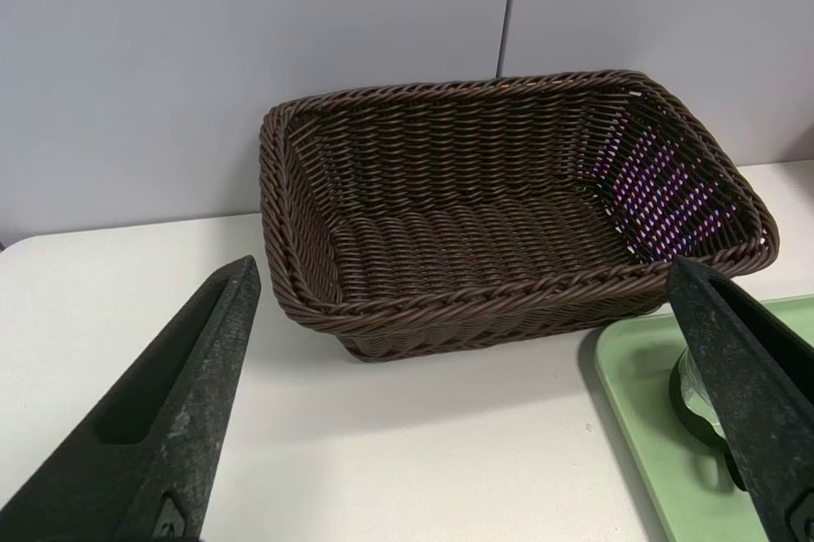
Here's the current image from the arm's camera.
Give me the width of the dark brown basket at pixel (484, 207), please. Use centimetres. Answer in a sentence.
To fit around the dark brown basket at pixel (484, 207), the fingers should spread 18.9 cm.
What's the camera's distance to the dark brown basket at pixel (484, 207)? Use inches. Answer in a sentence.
Along the camera's viewing axis, the dark brown basket at pixel (484, 207) is 17.9 in out.
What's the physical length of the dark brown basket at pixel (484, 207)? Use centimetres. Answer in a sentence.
Measured along its longest side, the dark brown basket at pixel (484, 207) is about 29.8 cm.
